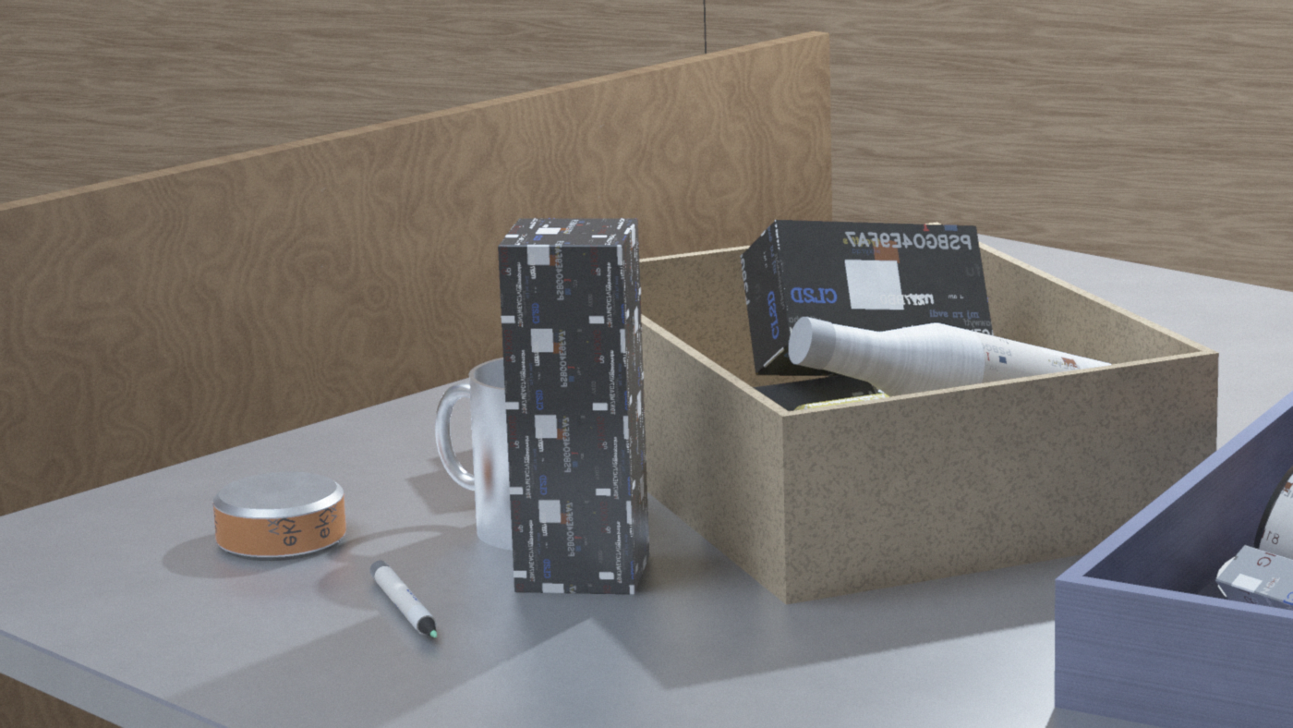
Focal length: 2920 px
### The box at (574, 404) is how far from the camera?
a: 1.8 m
b: 2.6 m
a

### What distance is the surface at (605, 231) from the camera at?
a: 1.8 m
b: 3.4 m
a

### Seen from the camera, which is farther off, the surface at (269, 236) or the can at (279, 515)?
a: the can at (279, 515)
b: the surface at (269, 236)
b

### Range to the marker at (404, 599)?
a: 1.1 m
b: 1.8 m
c: 2.8 m
b

### How far away does the surface at (839, 413) sit from the point where this was shot?
a: 0.9 m
b: 0.4 m
c: 3.6 m
d: 1.8 m
d

### Figure out whether the surface at (896, 563) or the surface at (136, 399) is nearer the camera.
a: the surface at (136, 399)
b: the surface at (896, 563)
b

### What is the distance between the surface at (896, 563) and the box at (574, 404), measured point to point?
a: 0.2 m
b: 0.4 m
a

